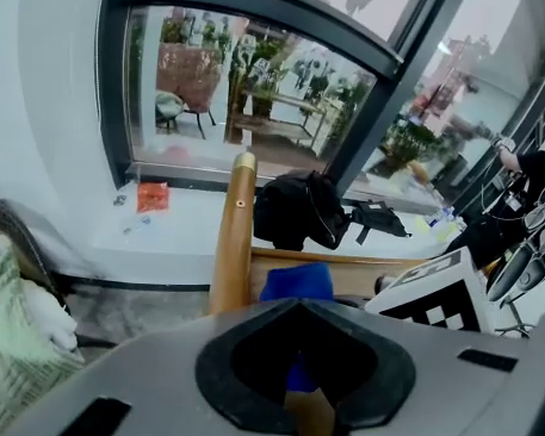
Question: Identify whichever of point (193, 299) and point (355, 151) lies farther from the camera. Tell me briefly.
Answer: Point (193, 299).

Question: is point (231, 247) more distant from the lens than point (146, 191)
Answer: No

Question: At what distance from the camera does point (335, 312) appear? Answer in millimetres. Tell me briefly.
Answer: Looks like 84 mm.

Question: Quick one: depth of point (161, 254)? Answer in millimetres. Tell me briefly.
Answer: Depth: 512 mm.

